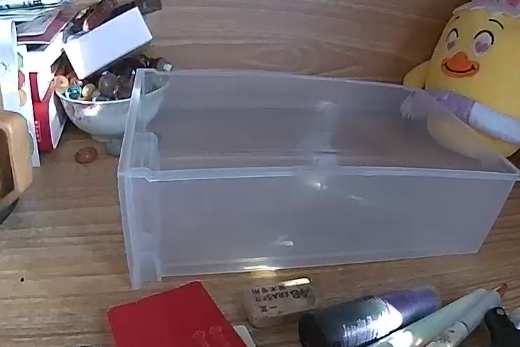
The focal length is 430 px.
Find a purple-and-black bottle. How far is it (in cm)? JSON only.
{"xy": [367, 323], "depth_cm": 21.3}
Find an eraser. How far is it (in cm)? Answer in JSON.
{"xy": [278, 302], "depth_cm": 23.0}
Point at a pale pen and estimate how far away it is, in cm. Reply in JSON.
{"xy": [422, 332], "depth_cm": 22.3}
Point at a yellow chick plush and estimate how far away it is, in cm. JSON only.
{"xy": [492, 86], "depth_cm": 37.5}
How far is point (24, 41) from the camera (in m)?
0.245
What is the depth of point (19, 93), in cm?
26.8
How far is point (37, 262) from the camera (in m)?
0.231
